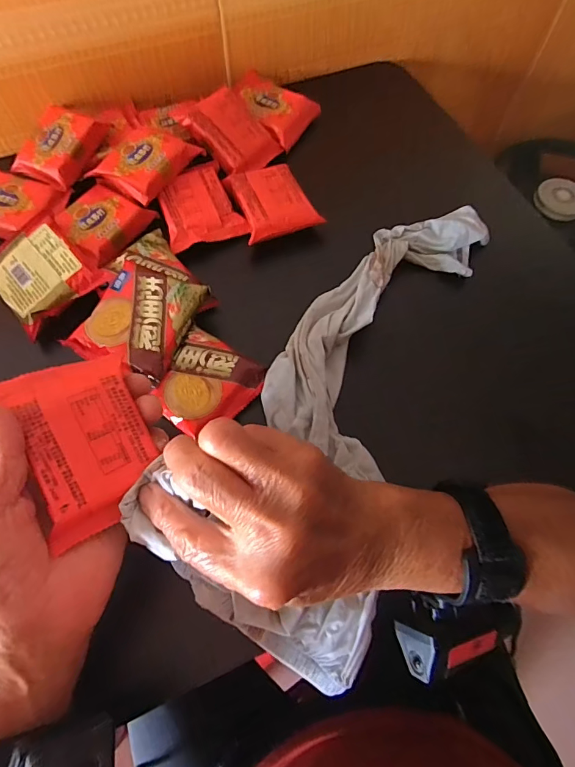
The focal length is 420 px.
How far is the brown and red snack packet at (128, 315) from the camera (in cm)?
31.4
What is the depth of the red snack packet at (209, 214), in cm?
38.1
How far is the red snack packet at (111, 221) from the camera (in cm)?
37.0
